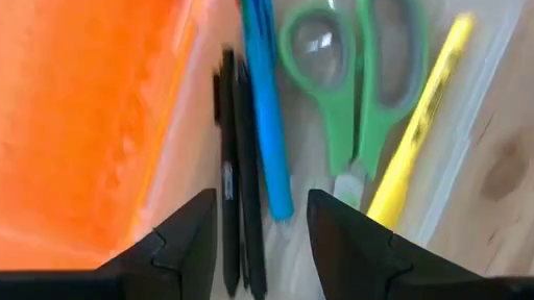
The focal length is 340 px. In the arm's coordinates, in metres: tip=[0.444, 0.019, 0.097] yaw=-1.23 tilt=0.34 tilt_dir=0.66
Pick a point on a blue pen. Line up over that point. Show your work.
Blue pen: pixel (264, 115)
Where the gripper would land: (271, 179)
Gap right in the image ≈ -0.003 m
Gap up in the image ≈ 0.035 m
Image right, in the arm's axes = (cos(yaw), sin(yaw)) = (cos(-1.23), sin(-1.23)) = (0.334, -0.942)
Image up, in the arm's axes = (-sin(yaw), cos(yaw)) = (0.942, 0.334)
Move = gap right · image right + gap up · image up = -0.003 · (0.334, -0.942) + 0.035 · (0.942, 0.334) = (0.032, 0.015) m
New position = tip + move = (0.444, 0.019) + (0.032, 0.015) = (0.476, 0.034) m
Length of the move = √(0.032² + 0.015²) = 0.035 m
Lined up to begin with (within 0.02 m)? 0.035 ≥ 0.02, so no
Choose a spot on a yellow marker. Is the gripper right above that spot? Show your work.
Yellow marker: pixel (418, 115)
Where the gripper would land: (271, 179)
Gap right in the image ≈ 0.077 m
Gap up in the image ≈ 0.035 m
Image right, in the arm's axes = (cos(yaw), sin(yaw)) = (cos(-1.23), sin(-1.23)) = (0.334, -0.942)
Image up, in the arm's axes = (-sin(yaw), cos(yaw)) = (0.942, 0.334)
Move = gap right · image right + gap up · image up = 0.077 · (0.334, -0.942) + 0.035 · (0.942, 0.334) = (0.059, -0.061) m
New position = tip + move = (0.444, 0.019) + (0.059, -0.061) = (0.503, -0.042) m
Length of the move = √(0.059² + (-0.061)²) = 0.085 m
Lined up (within 0.02 m)? 0.085 ≥ 0.02, so no
